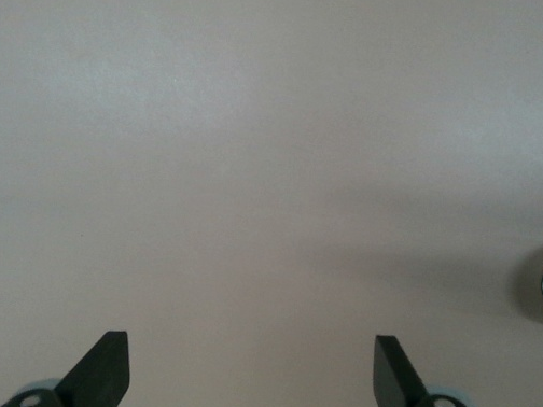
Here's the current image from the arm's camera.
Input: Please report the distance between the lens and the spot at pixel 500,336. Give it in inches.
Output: 23.5 inches
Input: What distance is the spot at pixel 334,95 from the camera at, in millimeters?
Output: 560 millimeters
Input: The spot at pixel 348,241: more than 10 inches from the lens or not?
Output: Yes
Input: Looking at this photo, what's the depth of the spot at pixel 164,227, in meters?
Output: 0.594 meters
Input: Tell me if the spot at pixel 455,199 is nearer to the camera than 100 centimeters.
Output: Yes
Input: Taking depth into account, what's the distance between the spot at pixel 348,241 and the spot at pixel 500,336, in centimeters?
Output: 26.4 centimeters
